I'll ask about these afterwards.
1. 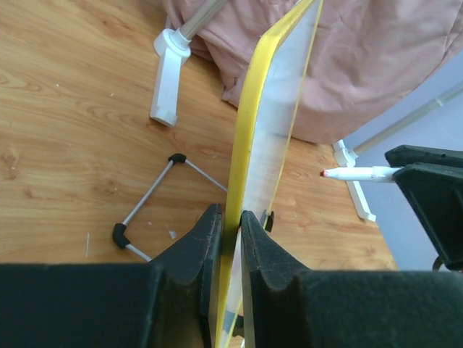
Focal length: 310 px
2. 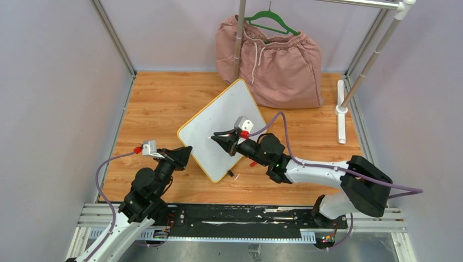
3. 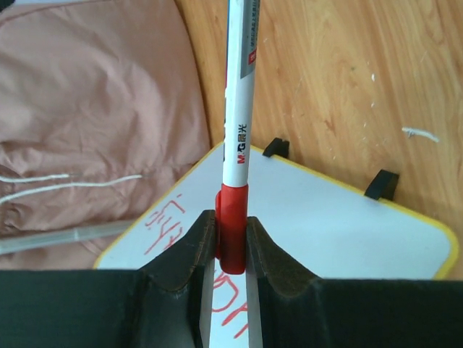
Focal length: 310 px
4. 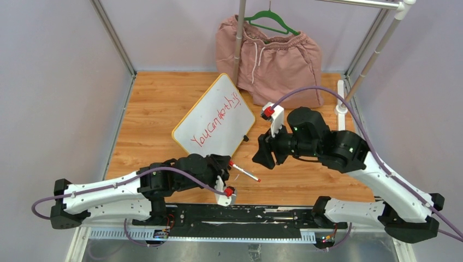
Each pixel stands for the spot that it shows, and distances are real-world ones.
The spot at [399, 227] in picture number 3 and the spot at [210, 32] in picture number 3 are 43.8 cm apart.
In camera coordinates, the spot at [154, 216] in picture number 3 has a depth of 44.7 cm.
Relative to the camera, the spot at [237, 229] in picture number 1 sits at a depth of 12.5 cm.
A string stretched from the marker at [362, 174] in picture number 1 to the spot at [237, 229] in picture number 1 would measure 9.8 cm.
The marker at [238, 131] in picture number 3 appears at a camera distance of 11.2 cm.
